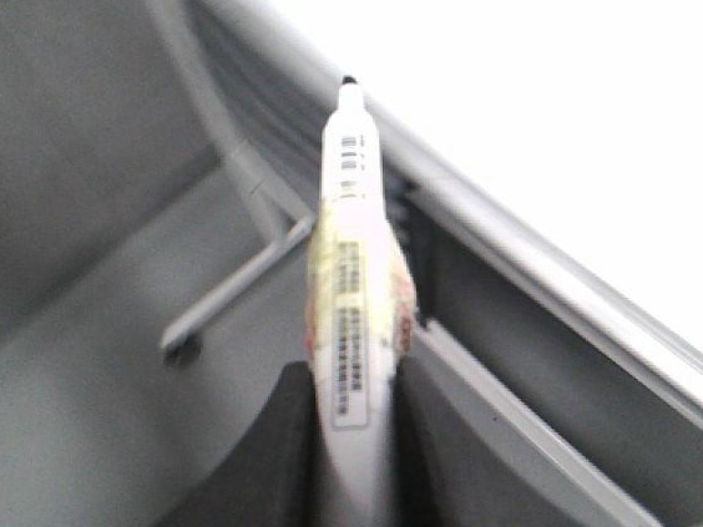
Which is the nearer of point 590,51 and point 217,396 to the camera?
point 590,51

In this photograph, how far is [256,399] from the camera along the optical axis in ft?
3.70

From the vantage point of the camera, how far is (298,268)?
1.24 meters

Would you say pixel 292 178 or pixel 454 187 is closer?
pixel 454 187

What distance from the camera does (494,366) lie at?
24.96 inches

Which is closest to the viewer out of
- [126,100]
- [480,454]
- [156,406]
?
[480,454]

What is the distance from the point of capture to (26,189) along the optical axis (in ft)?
3.48

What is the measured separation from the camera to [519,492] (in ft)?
0.24

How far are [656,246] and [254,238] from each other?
108.4 centimetres

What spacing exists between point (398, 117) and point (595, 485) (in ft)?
1.49

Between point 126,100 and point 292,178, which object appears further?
point 126,100

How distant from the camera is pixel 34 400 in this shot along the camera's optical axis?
4.015 feet

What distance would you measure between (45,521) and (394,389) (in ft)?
4.00

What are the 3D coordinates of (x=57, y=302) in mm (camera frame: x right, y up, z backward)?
(-610, -80, -1288)

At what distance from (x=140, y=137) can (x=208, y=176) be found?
0.770 ft

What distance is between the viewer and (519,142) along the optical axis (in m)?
0.29

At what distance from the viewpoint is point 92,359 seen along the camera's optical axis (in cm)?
123.7

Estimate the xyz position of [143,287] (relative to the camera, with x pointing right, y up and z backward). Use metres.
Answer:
(-0.434, -0.049, -1.288)

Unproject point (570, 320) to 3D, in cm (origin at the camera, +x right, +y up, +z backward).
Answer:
(10.9, -2.8, -30.4)

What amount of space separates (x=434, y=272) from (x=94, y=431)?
0.87 meters

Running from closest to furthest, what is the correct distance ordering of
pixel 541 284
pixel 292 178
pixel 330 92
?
pixel 541 284, pixel 330 92, pixel 292 178

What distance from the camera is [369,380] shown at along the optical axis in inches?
3.82
